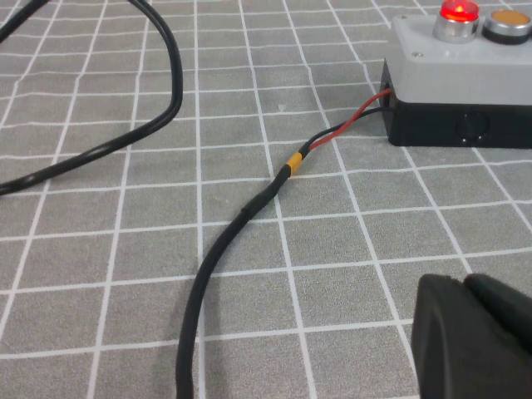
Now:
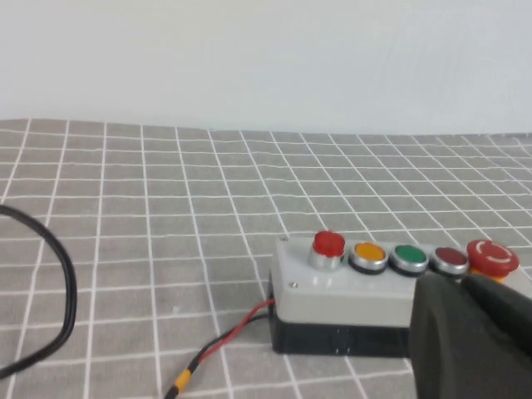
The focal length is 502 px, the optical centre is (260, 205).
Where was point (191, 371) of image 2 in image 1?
[302, 156]
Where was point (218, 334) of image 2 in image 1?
[328, 127]
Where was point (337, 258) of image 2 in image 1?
[470, 25]
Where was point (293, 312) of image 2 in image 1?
[417, 89]
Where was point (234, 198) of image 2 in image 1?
[337, 11]
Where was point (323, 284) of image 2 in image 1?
[454, 55]
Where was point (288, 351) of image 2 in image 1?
[406, 143]
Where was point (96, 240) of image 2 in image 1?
[194, 51]
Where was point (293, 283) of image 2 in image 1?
[418, 53]
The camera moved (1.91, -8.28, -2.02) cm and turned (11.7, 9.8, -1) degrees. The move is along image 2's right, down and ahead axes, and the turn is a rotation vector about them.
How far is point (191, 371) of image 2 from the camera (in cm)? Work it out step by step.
Same point in image 1: (302, 156)
Lens distortion: small
With the camera's turn undone = (302, 156) rotated by (-11.7, -9.8, 1) degrees = (216, 259)
Parallax in y = 259 - 371 = -112 px
Pixels from centre = 259 - 205 = 54 px
Depth = (focal length * move down - pixels from centre * move ahead) / parallax = (502 * (-8.28) - 54 * (-2.02)) / (-112) = (-4156.56 - (-109.08)) / (-112) = -4047.48 / (-112) = 36.1 cm
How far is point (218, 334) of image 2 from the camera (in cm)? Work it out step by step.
Same point in image 1: (328, 127)
Lens distortion: small
With the camera's turn undone = (328, 127) rotated by (-11.7, -9.8, 1) degrees = (242, 231)
Parallax in y = 231 - 334 = -103 px
Pixels from centre = 231 - 205 = 26 px
Depth = (focal length * move down - pixels from centre * move ahead) / parallax = (502 * (-8.28) - 26 * (-2.02)) / (-103) = (-4156.56 - (-52.52)) / (-103) = -4104.04 / (-103) = 39.8 cm
